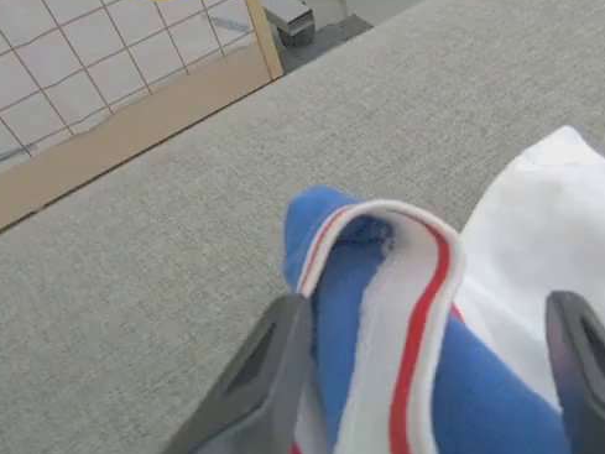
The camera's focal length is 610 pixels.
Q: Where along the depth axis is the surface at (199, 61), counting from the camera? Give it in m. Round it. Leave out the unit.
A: 0.75
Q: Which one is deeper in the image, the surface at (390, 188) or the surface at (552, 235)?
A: surface at (390, 188)
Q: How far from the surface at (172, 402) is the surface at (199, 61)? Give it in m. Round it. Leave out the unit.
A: 0.64
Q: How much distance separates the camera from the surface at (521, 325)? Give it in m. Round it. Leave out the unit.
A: 0.13
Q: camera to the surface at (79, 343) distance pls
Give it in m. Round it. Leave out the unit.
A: 0.17
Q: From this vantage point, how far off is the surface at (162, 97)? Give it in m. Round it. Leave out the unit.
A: 0.75
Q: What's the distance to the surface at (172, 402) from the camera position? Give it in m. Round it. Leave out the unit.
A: 0.15
